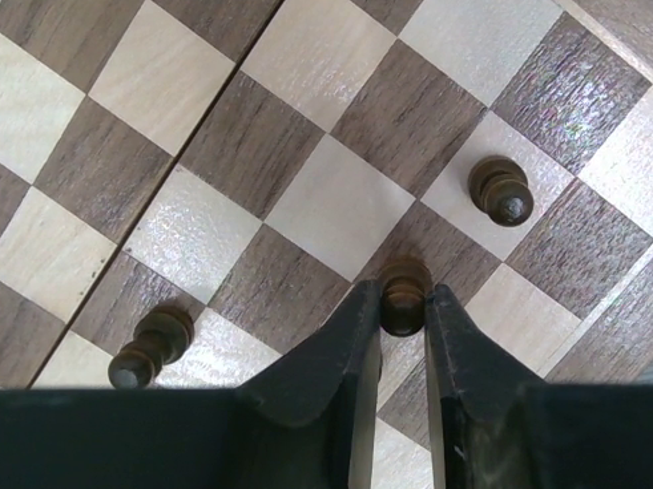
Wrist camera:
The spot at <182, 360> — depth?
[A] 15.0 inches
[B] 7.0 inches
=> [B] 7.0 inches
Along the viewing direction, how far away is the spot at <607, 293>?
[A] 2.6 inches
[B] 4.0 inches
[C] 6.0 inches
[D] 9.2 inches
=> [C] 6.0 inches
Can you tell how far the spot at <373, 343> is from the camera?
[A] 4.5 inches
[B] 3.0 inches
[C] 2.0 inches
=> [A] 4.5 inches
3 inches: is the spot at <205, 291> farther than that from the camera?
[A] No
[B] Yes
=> [B] Yes
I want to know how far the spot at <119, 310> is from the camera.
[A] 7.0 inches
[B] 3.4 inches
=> [A] 7.0 inches
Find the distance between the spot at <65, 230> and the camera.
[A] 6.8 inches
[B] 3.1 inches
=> [A] 6.8 inches
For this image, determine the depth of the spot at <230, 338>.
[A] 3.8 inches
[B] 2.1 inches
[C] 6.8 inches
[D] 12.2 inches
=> [C] 6.8 inches
